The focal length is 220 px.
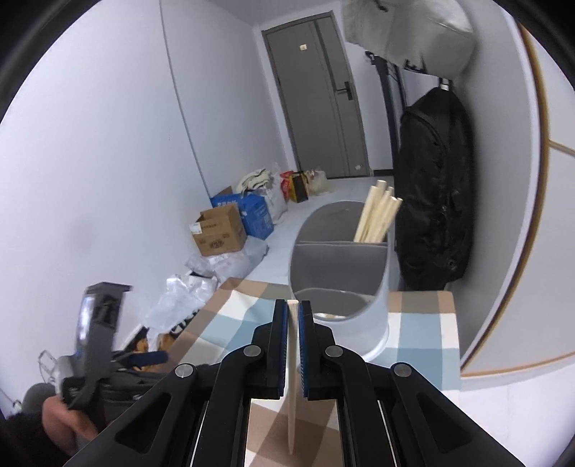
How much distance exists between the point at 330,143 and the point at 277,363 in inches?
99.32

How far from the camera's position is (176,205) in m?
1.115

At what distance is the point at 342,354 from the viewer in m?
0.077

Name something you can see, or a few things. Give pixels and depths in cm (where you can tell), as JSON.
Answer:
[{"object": "holder", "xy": [338, 284]}, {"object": "black bag", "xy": [435, 201], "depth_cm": 33.6}]

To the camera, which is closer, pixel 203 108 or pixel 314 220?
pixel 314 220

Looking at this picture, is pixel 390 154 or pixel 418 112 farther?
pixel 390 154

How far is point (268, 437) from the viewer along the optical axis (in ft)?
0.608

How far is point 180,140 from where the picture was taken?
3.591 ft

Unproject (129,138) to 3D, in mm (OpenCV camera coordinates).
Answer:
(-823, -558, 775)

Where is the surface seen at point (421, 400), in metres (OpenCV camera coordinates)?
(0.041, 0.049, 0.050)

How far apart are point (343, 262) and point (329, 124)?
234.7 cm

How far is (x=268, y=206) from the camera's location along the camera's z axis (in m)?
1.547

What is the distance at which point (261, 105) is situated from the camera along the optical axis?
1.908 metres

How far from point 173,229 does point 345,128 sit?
6.441 ft

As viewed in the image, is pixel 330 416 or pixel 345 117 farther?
pixel 345 117

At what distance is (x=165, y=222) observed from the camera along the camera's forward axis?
3.456ft

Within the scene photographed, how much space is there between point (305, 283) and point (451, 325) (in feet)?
0.740

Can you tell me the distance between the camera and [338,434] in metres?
0.175
